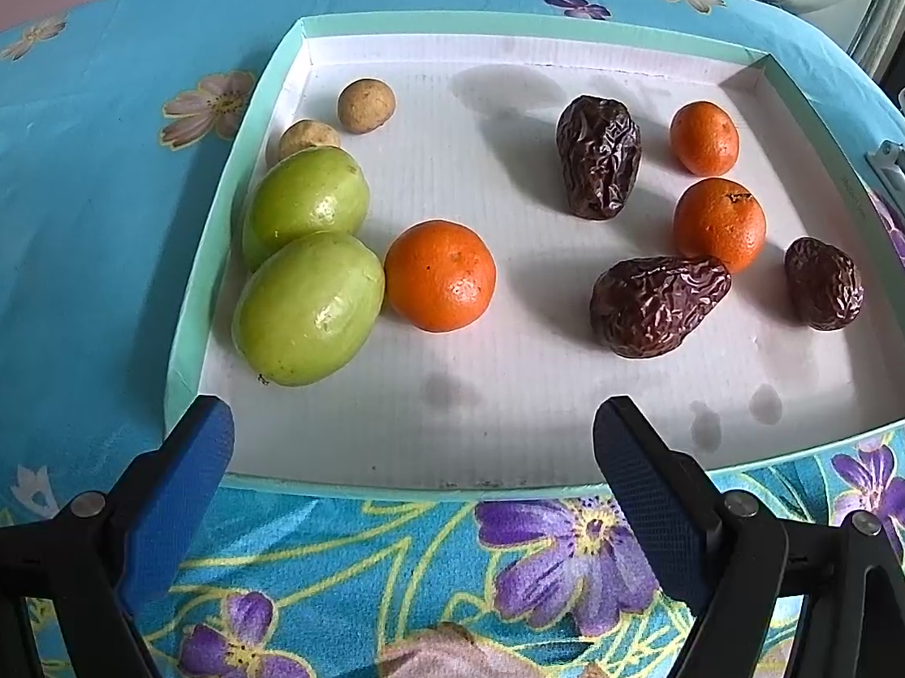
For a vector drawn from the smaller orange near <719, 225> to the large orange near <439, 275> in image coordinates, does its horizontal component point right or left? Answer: left
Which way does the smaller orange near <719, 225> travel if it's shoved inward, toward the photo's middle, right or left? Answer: left
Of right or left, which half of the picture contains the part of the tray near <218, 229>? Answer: left
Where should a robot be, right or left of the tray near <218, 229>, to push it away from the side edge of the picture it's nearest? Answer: left
